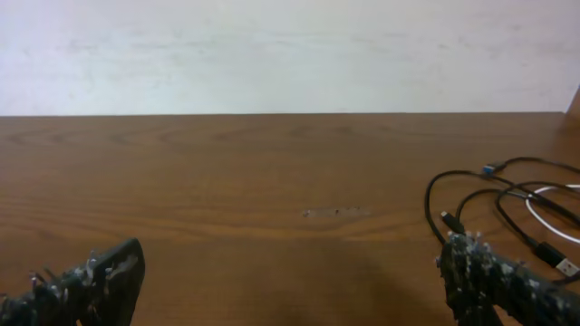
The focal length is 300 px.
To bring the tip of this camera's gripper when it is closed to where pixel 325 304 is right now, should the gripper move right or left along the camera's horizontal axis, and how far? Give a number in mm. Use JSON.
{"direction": "right", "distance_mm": 34}

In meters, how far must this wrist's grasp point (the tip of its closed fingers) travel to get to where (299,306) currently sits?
0.18

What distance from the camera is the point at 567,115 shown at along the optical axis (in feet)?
1.91

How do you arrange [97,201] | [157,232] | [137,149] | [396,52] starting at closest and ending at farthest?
[157,232], [97,201], [137,149], [396,52]

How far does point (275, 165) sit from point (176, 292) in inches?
9.04

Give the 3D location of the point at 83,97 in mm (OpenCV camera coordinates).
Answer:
(-423, -134, 606)

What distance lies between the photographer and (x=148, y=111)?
619 millimetres

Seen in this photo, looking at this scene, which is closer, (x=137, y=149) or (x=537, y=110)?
(x=137, y=149)

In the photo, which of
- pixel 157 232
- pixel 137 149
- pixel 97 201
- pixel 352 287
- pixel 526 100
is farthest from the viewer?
pixel 526 100

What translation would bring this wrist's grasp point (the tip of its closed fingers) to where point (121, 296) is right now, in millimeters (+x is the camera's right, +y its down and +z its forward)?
(-47, 3, -12)

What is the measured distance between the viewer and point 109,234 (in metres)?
0.33

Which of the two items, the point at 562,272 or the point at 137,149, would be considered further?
the point at 137,149

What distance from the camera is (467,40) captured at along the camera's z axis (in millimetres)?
534

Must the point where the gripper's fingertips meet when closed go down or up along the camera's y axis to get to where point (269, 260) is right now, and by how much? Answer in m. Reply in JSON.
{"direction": "down", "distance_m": 0.066}

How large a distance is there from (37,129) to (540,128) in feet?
3.16

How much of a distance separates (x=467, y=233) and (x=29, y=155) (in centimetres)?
66.0

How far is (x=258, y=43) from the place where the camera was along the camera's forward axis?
21.43 inches

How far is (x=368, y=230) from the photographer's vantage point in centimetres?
33.1

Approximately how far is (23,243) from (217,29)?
42.5 cm

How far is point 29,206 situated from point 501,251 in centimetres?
56.0

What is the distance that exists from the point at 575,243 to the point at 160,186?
494 mm

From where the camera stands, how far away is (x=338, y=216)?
351 mm

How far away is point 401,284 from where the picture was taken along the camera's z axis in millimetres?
272

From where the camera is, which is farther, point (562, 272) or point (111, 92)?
point (111, 92)

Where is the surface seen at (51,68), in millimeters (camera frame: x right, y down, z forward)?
(-468, -185, 577)

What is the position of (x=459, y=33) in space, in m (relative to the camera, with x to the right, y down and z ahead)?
(0.312, -0.232, 0.528)

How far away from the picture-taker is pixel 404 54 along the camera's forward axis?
549 mm
